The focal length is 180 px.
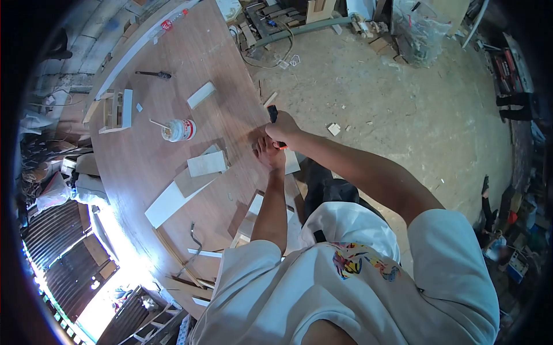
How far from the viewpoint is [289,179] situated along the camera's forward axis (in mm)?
632

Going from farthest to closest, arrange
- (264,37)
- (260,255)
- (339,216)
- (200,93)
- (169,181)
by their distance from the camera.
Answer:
(264,37) → (169,181) → (200,93) → (339,216) → (260,255)

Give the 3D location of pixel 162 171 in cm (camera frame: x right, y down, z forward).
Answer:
(-56.4, -3.4, 66.8)

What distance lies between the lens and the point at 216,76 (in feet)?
1.78

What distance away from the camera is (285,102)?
1260 mm

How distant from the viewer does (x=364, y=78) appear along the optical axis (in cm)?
116.1

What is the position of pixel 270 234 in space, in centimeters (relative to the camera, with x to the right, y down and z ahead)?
(-3.3, 11.8, 36.1)

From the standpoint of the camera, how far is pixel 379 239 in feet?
1.41

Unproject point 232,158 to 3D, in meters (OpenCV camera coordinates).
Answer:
(-0.196, -0.072, 0.625)

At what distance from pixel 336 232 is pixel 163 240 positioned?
890 millimetres

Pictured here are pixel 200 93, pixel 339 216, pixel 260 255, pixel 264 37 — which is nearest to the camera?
pixel 260 255

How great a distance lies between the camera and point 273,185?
1.660 ft

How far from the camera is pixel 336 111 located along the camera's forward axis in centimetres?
126.2

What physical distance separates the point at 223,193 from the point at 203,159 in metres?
0.16

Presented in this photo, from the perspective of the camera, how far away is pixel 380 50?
1.06m

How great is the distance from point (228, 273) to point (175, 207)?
22.47 inches

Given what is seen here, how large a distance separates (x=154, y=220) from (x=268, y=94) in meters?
1.15

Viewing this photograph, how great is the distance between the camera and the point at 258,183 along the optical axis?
0.64 m

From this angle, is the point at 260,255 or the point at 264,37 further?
the point at 264,37

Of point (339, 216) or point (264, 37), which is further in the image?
point (264, 37)

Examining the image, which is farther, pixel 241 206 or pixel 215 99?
pixel 241 206

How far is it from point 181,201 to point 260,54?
1235 mm

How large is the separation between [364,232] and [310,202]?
19.1cm
